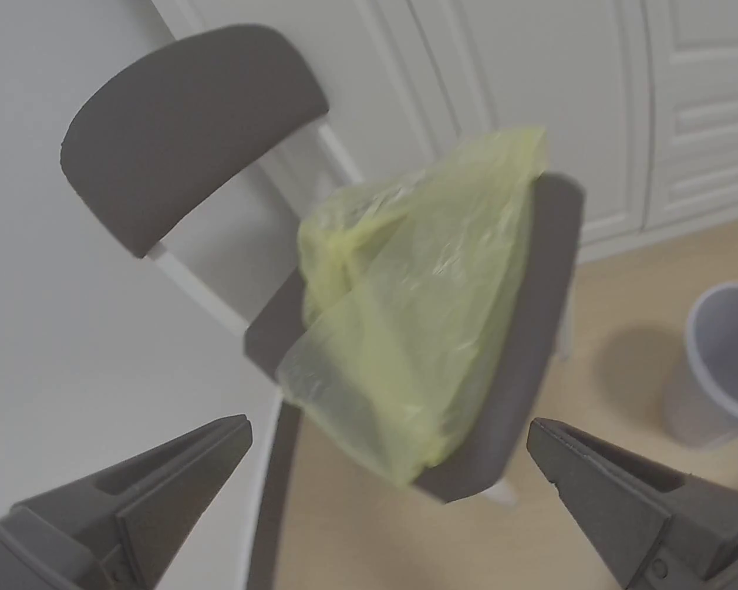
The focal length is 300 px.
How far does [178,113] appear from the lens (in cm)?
30.6

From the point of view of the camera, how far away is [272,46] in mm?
367

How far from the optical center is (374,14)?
1.184ft

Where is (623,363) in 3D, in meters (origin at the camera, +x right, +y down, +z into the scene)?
(0.527, 0.153, 0.508)

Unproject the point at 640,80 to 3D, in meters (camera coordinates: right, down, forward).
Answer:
(0.492, -0.384, 0.343)

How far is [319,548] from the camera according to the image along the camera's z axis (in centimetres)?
57.0

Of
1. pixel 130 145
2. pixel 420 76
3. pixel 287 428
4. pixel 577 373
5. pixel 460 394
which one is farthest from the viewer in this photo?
pixel 287 428

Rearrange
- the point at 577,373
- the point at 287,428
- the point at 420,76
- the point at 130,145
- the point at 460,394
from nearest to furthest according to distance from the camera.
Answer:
the point at 460,394
the point at 130,145
the point at 420,76
the point at 577,373
the point at 287,428

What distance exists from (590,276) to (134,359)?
41.22 inches

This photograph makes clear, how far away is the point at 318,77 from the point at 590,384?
31.00 inches

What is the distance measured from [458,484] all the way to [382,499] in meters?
0.515

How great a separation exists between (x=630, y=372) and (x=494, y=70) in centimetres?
63.8

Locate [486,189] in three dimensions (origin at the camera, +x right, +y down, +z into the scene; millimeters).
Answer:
(116, -104, 277)

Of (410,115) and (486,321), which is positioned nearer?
(486,321)

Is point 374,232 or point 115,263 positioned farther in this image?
point 115,263

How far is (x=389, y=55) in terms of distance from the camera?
0.409 m

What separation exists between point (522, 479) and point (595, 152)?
0.656 metres

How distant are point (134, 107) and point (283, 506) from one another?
858mm

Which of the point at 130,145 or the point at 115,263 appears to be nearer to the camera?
the point at 130,145

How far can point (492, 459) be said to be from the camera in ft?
0.591

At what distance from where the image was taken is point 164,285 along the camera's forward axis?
57.7cm

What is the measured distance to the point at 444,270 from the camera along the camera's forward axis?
0.805 ft

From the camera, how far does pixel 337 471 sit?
68.0cm
